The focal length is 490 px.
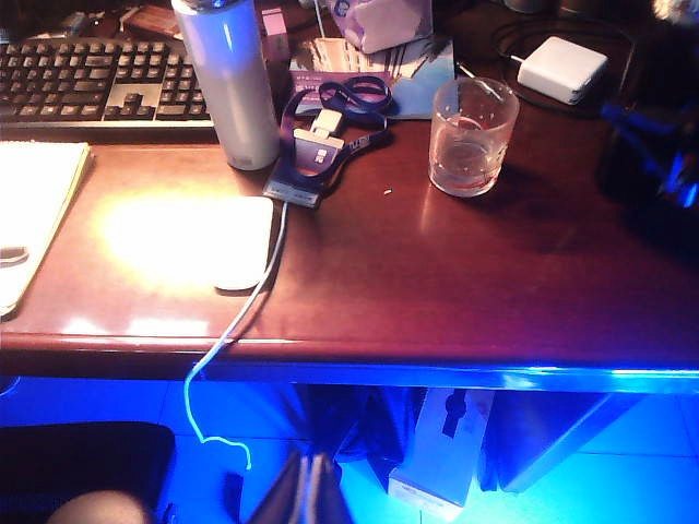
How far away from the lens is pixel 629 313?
436mm

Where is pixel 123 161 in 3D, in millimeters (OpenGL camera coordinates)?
(-258, 113, -548)

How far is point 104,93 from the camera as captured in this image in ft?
1.88

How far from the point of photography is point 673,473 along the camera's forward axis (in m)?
1.15

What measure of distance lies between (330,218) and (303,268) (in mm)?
63

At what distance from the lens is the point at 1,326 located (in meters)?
0.44

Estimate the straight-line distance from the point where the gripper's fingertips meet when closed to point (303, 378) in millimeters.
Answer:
358

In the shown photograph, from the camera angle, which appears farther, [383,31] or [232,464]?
[232,464]

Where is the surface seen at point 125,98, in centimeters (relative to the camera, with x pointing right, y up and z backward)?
(-26.7, 18.8, -57.0)

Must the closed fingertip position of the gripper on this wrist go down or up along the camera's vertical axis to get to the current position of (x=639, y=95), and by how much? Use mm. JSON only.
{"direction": "up", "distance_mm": 161}

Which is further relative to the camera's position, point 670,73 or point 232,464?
point 232,464

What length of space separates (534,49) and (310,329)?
477 mm

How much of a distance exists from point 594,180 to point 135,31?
58.9 cm

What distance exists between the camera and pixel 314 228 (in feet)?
1.62

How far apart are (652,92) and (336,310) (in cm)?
29.6

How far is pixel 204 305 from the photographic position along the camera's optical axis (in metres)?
0.45

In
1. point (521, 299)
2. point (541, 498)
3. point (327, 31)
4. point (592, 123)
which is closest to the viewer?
point (521, 299)

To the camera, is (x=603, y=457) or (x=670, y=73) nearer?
(x=670, y=73)

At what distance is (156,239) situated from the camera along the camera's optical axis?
0.49m

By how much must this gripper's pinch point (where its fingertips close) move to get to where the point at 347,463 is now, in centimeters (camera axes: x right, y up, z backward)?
(-1.7, -43.5, -107.9)

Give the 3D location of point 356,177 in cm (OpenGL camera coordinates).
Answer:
(-0.2, 9.2, -53.0)

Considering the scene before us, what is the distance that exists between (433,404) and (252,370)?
68.4cm

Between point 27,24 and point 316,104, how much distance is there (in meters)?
0.39

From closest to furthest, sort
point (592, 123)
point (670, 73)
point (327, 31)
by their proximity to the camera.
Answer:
1. point (670, 73)
2. point (592, 123)
3. point (327, 31)

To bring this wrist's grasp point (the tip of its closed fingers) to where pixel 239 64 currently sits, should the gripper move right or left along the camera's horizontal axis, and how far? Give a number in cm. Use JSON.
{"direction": "left", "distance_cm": 9.5}

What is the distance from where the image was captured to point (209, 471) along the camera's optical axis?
1.19 meters

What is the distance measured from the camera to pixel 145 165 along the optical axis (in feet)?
1.78
